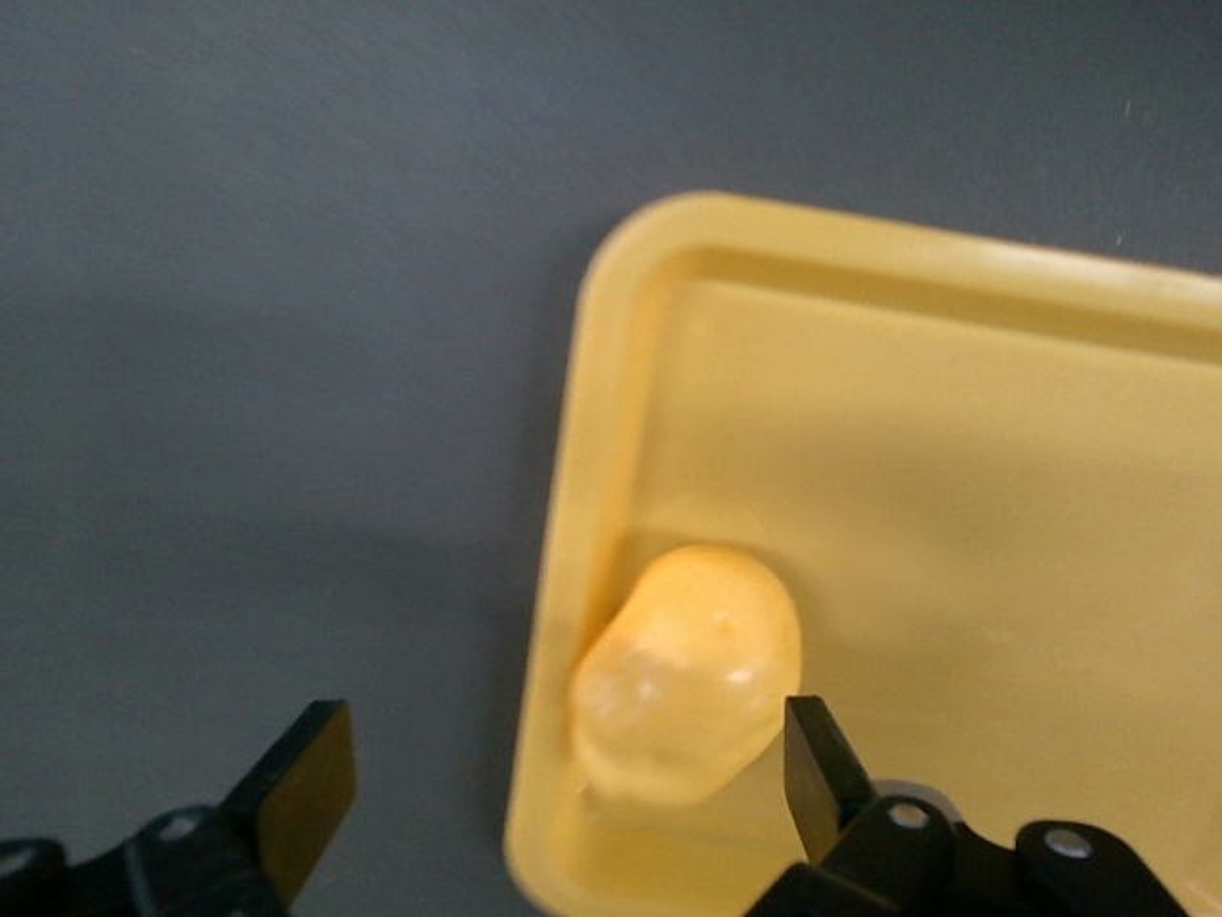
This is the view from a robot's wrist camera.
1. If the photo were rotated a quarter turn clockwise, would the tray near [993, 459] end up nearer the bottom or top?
Bottom
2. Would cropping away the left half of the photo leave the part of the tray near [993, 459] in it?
Yes
